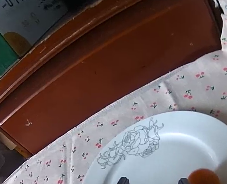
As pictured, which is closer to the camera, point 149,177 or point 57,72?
point 149,177

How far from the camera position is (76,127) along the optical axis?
392mm

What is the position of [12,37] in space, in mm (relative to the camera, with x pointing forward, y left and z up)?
(308, 159, 89)

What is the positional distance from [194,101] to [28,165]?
1.138 ft

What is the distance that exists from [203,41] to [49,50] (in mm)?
237

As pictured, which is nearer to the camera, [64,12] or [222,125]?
[222,125]

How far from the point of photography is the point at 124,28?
310mm

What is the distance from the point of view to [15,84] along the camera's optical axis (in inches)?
12.68

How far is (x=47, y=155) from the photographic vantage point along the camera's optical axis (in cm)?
39.3

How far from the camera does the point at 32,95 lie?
35.4cm

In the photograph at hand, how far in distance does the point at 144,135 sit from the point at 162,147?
1.23 inches

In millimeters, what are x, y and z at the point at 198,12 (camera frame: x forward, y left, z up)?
(300, -122, 128)

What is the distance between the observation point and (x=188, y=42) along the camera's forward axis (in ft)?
1.070

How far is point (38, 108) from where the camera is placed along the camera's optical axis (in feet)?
1.210

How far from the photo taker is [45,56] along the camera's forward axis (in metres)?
0.306

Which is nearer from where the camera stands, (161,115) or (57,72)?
(161,115)
